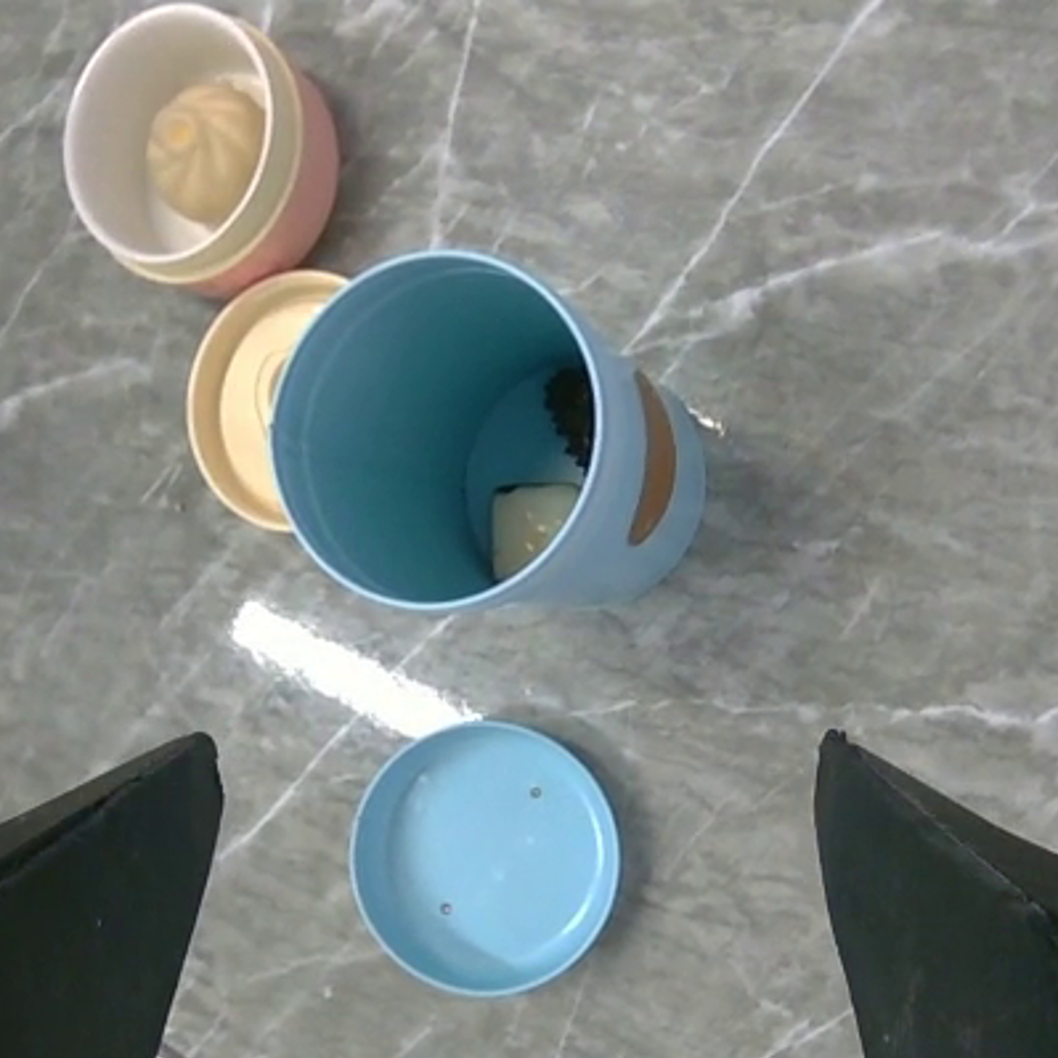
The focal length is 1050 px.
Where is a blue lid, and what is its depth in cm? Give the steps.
Position in the image: (483, 836)
Edge pixels: (485, 722), (485, 995)
Span in the image = 995 − 722 = 273 px
True span ≈ 11.4 cm
Depth = focal length × true span ÷ span in the image = 1050 × 11.4 ÷ 273 = 43.8 cm
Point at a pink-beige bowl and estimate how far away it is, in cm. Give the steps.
Position in the image: (165, 51)
Edge pixels: (96, 53), (302, 259)
Span in the image = √((302 − 96)² + (259 − 53)²) = 291 px
True span ≈ 12.3 cm
Depth = focal length × true span ÷ span in the image = 1050 × 12.3 ÷ 291 = 44.4 cm
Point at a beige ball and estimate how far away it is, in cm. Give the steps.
Position in the image: (205, 133)
Edge pixels: (182, 213), (225, 85)
Span in the image = √((225 − 182)² + (213 − 85)²) = 135 px
True span ≈ 5.7 cm
Depth = focal length × true span ÷ span in the image = 1050 × 5.7 ÷ 135 = 44.3 cm
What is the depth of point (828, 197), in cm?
41.2
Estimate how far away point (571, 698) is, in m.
0.452
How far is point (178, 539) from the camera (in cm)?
51.5
